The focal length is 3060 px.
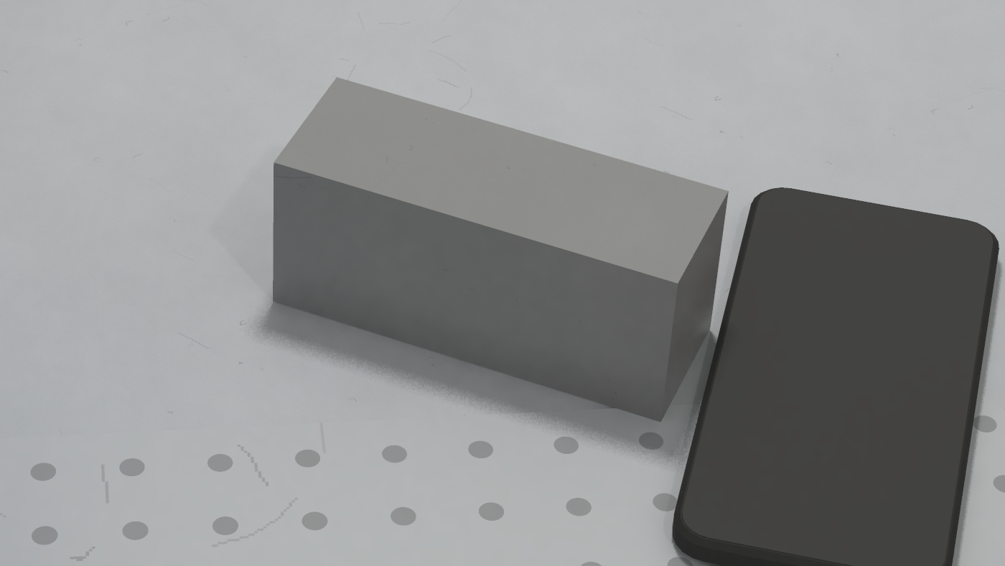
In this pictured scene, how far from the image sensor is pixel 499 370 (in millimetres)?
816

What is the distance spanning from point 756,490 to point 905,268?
0.100 metres

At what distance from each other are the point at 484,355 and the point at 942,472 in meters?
0.125

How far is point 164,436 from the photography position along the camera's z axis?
79.1 centimetres

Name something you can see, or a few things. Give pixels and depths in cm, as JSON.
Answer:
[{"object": "phone", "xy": [840, 388], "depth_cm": 80.7}]

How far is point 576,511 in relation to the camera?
0.779 metres

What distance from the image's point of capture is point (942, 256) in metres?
0.849

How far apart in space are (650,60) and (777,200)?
82mm

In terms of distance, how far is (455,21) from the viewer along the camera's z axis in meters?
0.933

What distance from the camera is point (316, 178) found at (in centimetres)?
79.8

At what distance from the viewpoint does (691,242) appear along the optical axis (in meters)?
0.786

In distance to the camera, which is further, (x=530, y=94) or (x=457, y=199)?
(x=530, y=94)

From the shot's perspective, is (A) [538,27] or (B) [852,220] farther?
(A) [538,27]

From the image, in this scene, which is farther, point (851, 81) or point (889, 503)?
point (851, 81)

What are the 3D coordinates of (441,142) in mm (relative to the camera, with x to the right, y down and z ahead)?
(-16, -37, 811)

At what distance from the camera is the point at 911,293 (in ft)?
2.746

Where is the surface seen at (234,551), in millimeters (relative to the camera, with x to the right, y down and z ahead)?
(-67, 67, 762)

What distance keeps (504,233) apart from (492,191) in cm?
1.6
